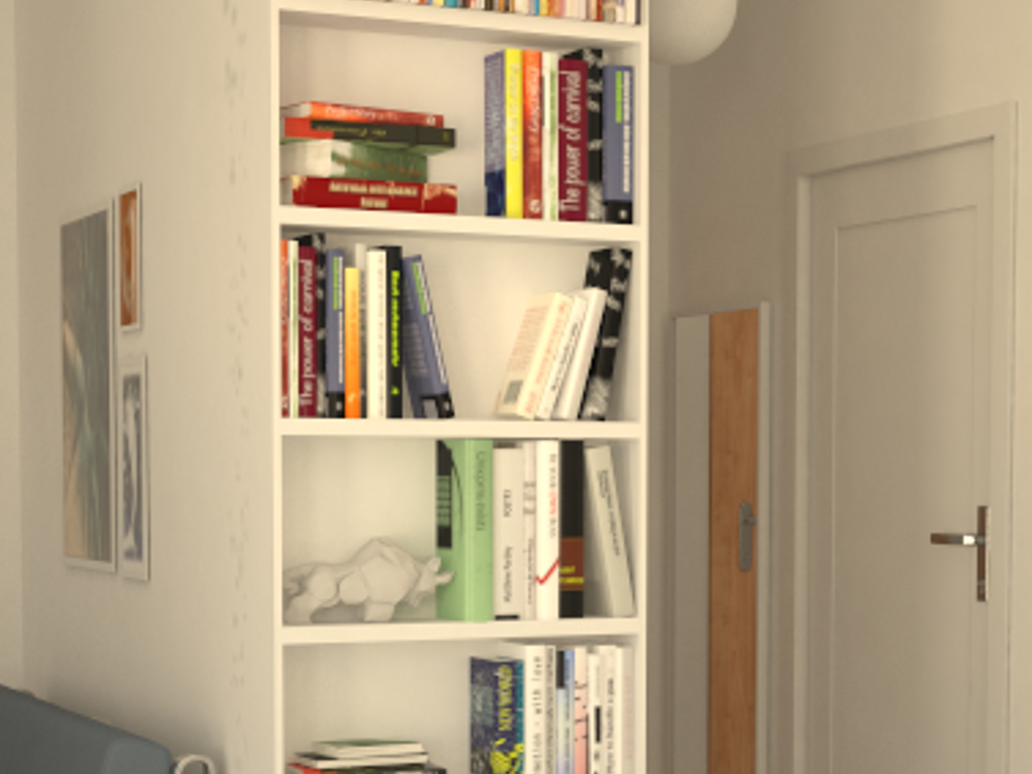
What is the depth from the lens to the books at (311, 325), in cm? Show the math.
Edges: (309, 234), (309, 417)
Real span across the view ≈ 31.9 cm
Apparent span = 417 - 234 = 183 px
Focal length ≈ 2430 px
Depth = focal length × real span / apparent span = 2430 × 31.9 / 183 = 423.6 cm
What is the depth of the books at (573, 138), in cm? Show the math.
Edges: (573, 53), (573, 222)
Real span across the view ≈ 30.8 cm
Apparent span = 222 - 53 = 169 px
Depth = focal length × real span / apparent span = 2430 × 30.8 / 169 = 442.9 cm
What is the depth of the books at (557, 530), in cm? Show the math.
Edges: (558, 443), (556, 617)
Real span across the view ≈ 32.3 cm
Apparent span = √((558 - 556)² + (617 - 443)²) = 174 px
Depth = focal length × real span / apparent span = 2430 × 32.3 / 174 = 451.1 cm
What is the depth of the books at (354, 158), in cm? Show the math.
Edges: (280, 156), (427, 163)
Real span across the view ≈ 25.9 cm
Apparent span = √((427 - 280)² + (163 - 156)²) = 147 px
Depth = focal length × real span / apparent span = 2430 × 25.9 / 147 = 428.1 cm
